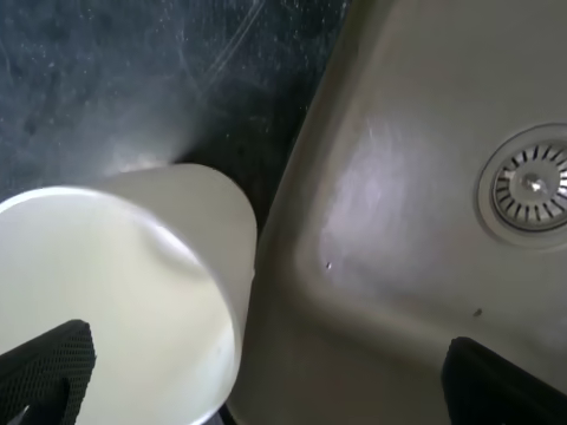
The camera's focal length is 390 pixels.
1. What depth does the camera see the drain seen at [543, 184] at?
(A) 157 mm
(B) 341 mm
(B) 341 mm
2. What side-to-side motion aligns the claw with the drain seen at [543, 184]?
(A) 240 mm to the left
(B) 240 mm to the right
(B) 240 mm to the right
